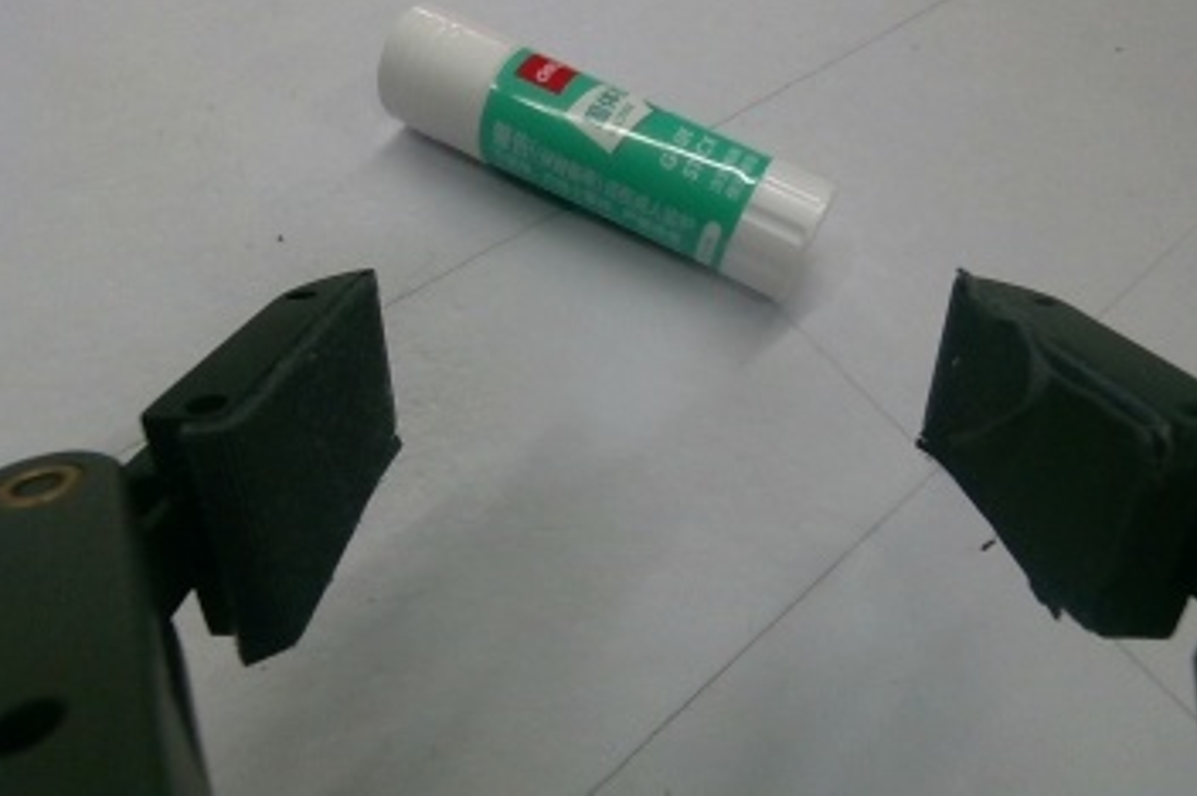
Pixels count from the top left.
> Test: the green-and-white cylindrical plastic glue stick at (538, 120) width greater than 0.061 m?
No.
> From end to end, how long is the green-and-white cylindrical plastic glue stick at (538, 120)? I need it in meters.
0.094 m.
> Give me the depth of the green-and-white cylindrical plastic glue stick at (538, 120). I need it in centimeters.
14.6 cm.
